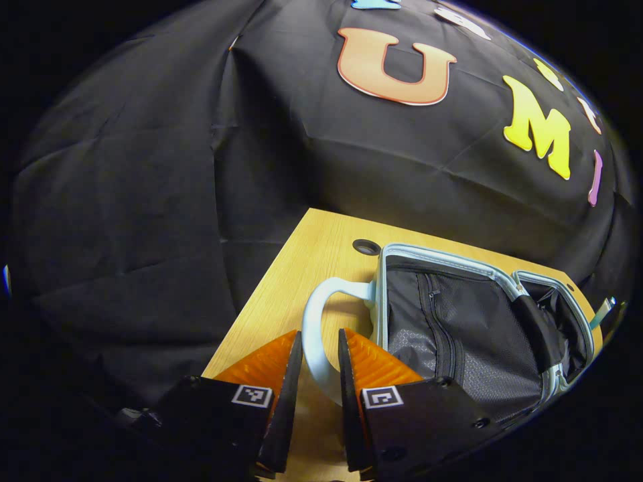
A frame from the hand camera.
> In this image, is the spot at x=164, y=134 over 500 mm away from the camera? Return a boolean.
False
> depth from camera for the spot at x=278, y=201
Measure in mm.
~503 mm.
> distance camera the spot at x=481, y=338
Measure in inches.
~6.2 in.
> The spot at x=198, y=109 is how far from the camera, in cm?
~31.5 cm.
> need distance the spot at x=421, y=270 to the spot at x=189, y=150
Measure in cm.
~48.8 cm.
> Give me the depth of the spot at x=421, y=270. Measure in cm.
~25.2 cm.
